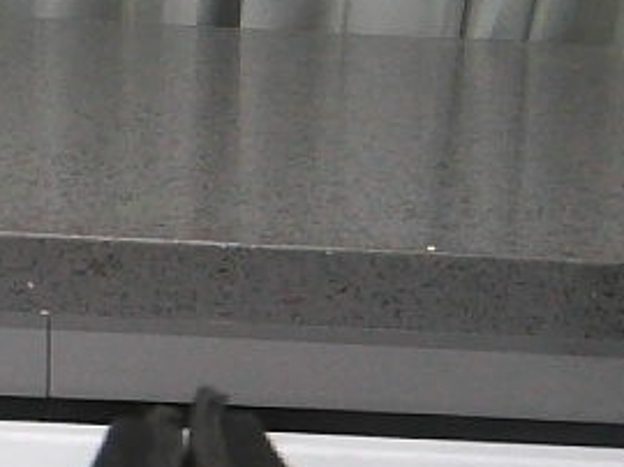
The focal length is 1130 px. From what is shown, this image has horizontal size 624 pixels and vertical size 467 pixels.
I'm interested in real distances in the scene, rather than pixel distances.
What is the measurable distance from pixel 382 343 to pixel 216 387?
8.4 centimetres

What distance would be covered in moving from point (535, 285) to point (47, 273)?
223 mm

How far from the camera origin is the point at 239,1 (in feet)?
3.755

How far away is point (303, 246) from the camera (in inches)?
20.59

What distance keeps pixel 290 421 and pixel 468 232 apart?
0.127 m

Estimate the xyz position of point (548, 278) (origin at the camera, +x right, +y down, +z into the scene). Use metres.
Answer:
(0.107, 0.020, 0.533)

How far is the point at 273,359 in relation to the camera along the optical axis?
548 millimetres

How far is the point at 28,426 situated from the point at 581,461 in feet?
0.861

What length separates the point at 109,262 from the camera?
0.514 m

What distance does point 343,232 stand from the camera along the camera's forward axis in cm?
54.5

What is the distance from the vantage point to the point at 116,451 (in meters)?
0.112

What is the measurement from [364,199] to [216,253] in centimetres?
10.9

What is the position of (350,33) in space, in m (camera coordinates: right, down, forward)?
(0.037, -0.200, 1.147)

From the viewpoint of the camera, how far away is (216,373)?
549mm

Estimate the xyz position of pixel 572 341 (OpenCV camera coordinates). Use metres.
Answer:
(0.119, 0.050, 0.546)

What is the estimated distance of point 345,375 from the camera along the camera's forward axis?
55.5 centimetres

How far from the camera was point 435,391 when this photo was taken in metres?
0.561
